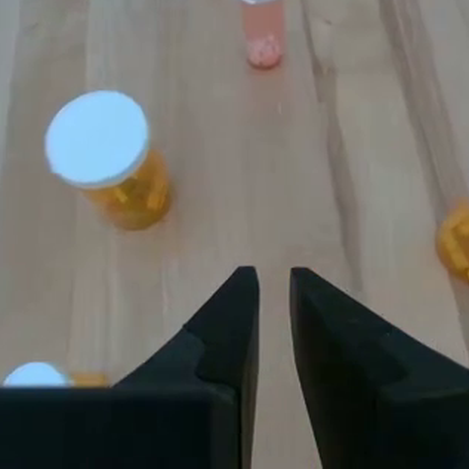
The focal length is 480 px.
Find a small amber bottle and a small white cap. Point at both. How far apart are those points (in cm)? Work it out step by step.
Small amber bottle: at (104, 159), depth ≈ 19.7 cm
Small white cap: at (98, 130), depth ≈ 20.3 cm
Offset across the image ≈ 1.3 cm
Depth offset = 20.3 − 19.7 = 0.6 cm
Straight-line distance = √(offset across the image² + depth offset²) = √(1.3² + 0.6²) = 1.4 cm
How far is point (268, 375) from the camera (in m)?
0.22
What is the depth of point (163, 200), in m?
0.25
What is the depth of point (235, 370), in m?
0.06
